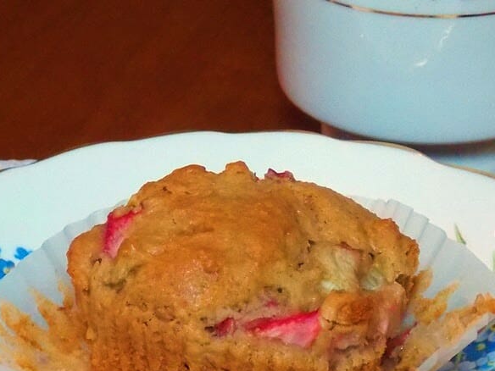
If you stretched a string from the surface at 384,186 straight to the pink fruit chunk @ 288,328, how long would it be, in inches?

3

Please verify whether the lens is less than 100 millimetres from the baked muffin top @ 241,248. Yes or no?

no

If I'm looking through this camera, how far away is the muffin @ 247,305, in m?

0.29

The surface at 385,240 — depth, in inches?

12

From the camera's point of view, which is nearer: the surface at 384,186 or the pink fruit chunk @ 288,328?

pink fruit chunk @ 288,328

